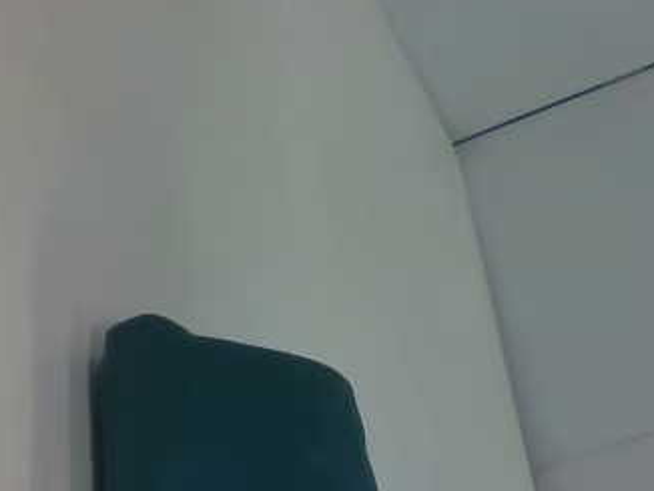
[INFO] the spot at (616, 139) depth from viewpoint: 119 centimeters
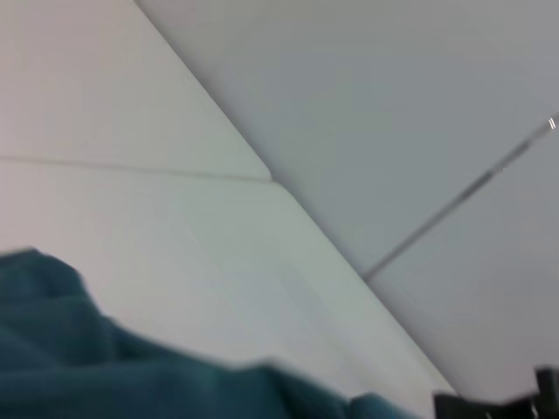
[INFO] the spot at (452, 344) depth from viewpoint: 62 centimeters
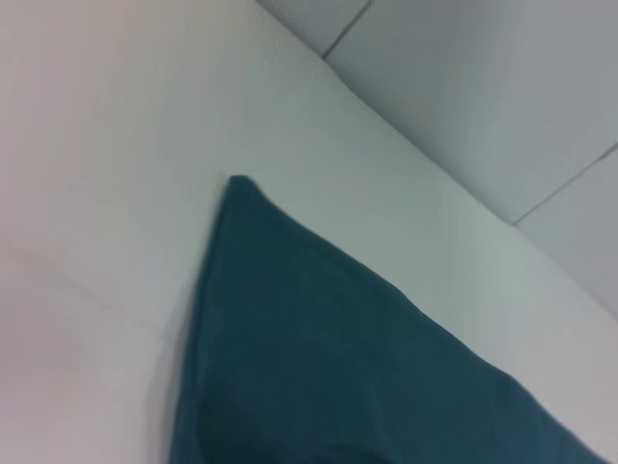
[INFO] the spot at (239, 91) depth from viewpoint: 57 centimeters
